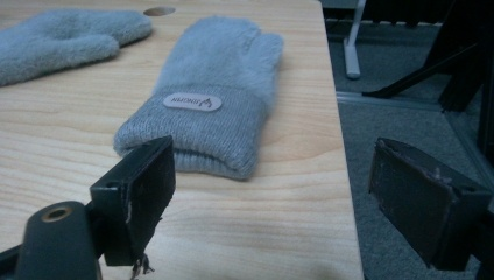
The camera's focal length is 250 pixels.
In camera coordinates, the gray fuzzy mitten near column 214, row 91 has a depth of 0.17 m.
